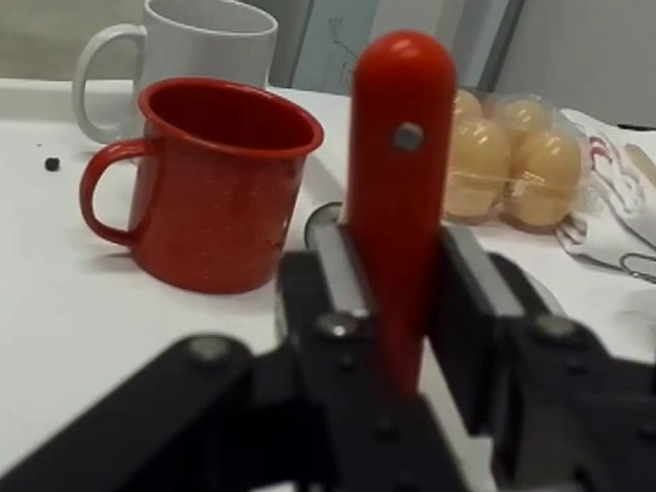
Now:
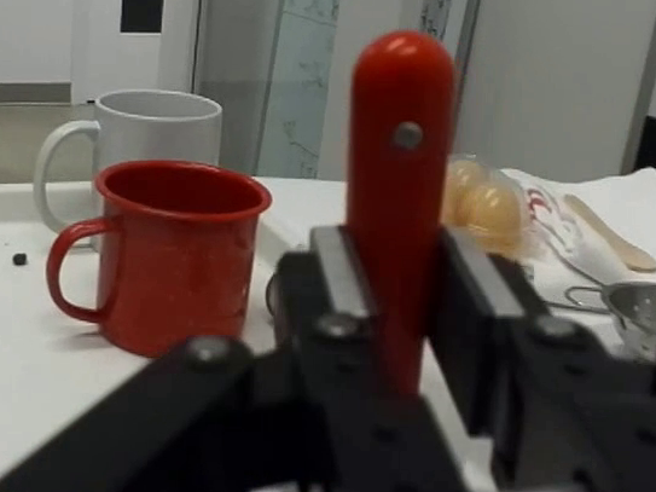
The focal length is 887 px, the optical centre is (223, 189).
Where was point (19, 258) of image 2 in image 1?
[52, 162]
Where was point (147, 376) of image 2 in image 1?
on the gripper
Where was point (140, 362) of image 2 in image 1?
[169, 291]
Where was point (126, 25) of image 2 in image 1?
out of view
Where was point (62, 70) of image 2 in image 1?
out of view
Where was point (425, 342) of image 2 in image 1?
on the gripper
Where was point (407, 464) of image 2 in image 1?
on the gripper
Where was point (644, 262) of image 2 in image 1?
out of view
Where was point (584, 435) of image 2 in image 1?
on the gripper
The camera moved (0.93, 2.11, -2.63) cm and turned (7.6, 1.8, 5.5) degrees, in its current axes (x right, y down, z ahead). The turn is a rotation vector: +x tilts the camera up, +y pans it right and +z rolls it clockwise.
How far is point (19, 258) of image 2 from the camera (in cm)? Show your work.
Match in image 1: (52, 162)
Lens distortion: small
Corrected for the turn = (52, 162) rotated by (-7.6, -1.8, -5.5) degrees = (26, 298)
Disparity in y = 298 - 258 = 40 px
Pixels from centre = 298 - 189 = 109 px
Depth = (focal length · move down - pixels from centre · move ahead) / disparity = (887 · 2.11 - 109 · (-2.63)) / 40 = (1871.57 - (-286.67)) / 40 = 2158.24 / 40 = 54.0 cm
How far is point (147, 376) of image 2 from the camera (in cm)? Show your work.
Match in image 1: it moves with the camera, so can't triangulate
Estimated depth ≈ 11.6 cm
